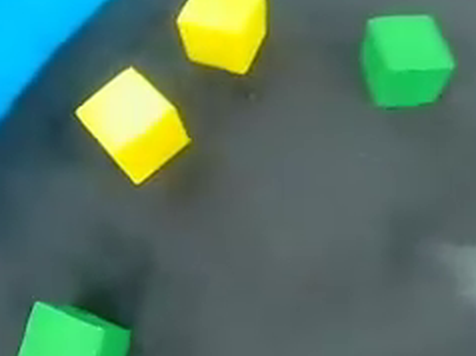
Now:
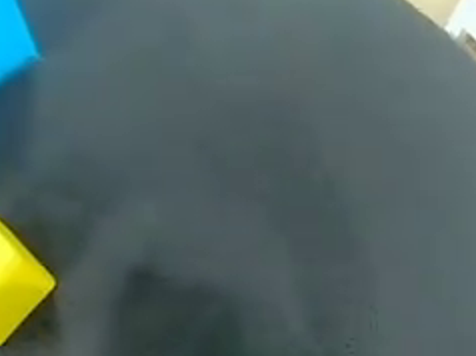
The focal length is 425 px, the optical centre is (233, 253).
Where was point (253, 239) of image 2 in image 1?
out of view
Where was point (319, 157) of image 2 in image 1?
out of view
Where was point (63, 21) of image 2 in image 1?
out of view
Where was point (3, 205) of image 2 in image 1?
hidden
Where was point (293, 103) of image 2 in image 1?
out of view
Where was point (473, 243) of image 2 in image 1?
out of view
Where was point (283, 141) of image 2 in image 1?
out of view
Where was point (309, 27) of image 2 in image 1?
out of view
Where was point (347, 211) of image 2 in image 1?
out of view
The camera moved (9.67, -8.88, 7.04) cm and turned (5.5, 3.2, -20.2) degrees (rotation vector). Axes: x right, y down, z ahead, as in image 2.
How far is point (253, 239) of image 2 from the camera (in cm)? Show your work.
Same point in image 1: out of view, so can't triangulate
Estimated depth ~ 12.7 cm
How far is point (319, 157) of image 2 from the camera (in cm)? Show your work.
Same point in image 1: out of view, so can't triangulate
Estimated depth ~ 13.6 cm
